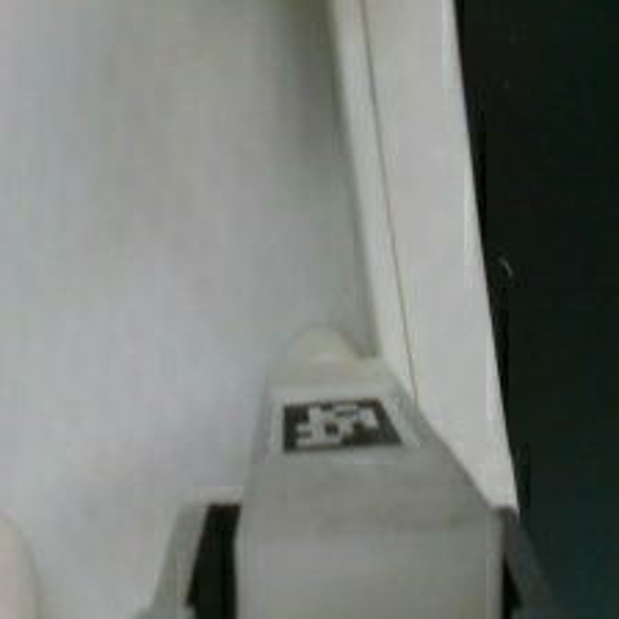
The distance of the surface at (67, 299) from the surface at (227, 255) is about 2.1 inches.
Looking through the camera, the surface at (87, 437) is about 5.9 inches away.
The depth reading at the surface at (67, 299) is 5.7 inches.
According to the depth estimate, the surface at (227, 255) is 5.6 inches from the camera.
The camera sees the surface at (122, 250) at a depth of 5.6 inches.
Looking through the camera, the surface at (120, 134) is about 5.5 inches away.
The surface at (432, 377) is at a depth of 4.6 inches.
